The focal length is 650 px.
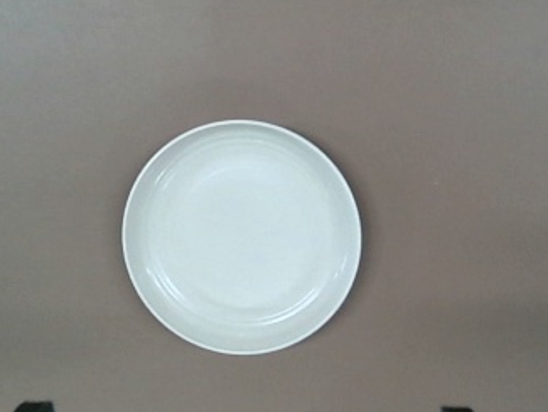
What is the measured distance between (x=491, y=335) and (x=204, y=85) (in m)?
0.326

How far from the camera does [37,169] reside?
57.2 cm

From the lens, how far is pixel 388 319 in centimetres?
56.8

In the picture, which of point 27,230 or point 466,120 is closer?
point 466,120

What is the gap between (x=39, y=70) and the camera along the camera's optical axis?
1.825 feet

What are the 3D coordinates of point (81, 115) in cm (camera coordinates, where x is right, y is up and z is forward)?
(-16.4, 7.7, 56.0)

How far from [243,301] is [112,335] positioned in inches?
4.94

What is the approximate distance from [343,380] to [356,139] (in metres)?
0.214

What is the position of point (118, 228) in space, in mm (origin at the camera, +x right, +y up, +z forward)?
(-135, -20, 575)

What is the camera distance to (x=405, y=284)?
56.2cm

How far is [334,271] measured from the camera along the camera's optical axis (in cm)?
55.2

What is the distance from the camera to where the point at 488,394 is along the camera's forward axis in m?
0.573

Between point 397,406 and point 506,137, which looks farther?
point 397,406

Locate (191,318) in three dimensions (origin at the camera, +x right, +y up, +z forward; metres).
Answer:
(-0.071, -0.097, 0.572)

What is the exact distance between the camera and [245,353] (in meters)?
0.565

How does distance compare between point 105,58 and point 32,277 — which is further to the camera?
point 32,277

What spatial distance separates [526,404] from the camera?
0.572 m

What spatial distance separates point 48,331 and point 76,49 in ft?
0.828

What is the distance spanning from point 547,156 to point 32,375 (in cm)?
49.4

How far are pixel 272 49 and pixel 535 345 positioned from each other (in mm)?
339

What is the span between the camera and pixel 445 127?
0.535 m
